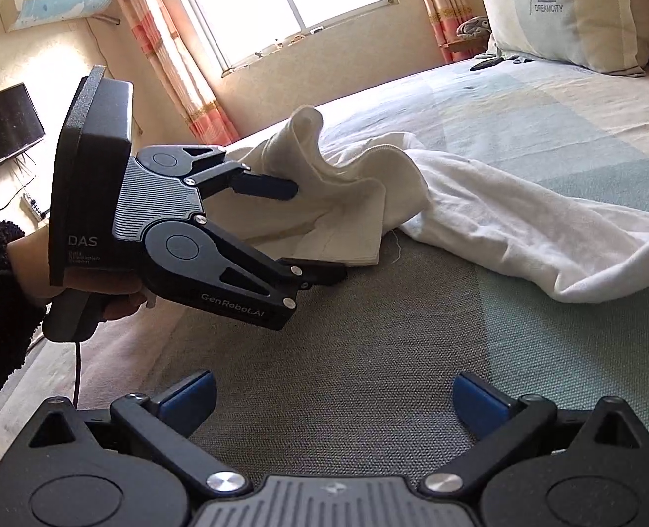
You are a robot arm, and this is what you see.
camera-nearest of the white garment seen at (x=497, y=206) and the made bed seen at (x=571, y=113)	white garment
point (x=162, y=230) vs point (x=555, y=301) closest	point (x=555, y=301)
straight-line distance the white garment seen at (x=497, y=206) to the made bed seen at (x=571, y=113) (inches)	11.0
